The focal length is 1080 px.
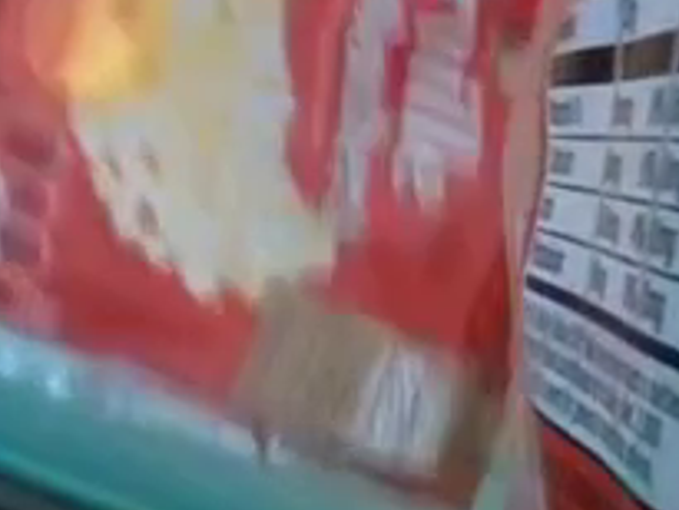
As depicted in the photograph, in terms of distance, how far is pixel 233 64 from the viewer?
0.187 metres

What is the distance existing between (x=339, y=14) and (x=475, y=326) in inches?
2.15

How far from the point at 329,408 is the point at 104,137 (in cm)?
6.0

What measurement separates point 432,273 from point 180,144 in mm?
48

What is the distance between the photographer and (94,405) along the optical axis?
8.28 inches

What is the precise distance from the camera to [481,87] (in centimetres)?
17.3

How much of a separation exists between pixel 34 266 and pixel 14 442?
3.9 centimetres

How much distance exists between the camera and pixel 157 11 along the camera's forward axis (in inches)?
7.46

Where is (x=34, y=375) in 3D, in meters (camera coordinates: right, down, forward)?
(-0.056, 0.024, 0.214)

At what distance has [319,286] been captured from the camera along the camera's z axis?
18.8 cm

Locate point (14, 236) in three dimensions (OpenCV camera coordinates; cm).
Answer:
(-5.6, -0.2, 20.4)

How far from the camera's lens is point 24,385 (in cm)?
21.5

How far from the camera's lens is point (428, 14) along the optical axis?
0.572ft

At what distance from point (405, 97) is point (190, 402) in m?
0.069

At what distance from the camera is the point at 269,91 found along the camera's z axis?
18.5cm

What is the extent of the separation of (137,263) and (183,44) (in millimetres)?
39

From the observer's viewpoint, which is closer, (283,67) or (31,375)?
(283,67)

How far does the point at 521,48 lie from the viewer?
0.553 ft

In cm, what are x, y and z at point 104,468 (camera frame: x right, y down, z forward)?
(-4.5, 4.3, 21.8)
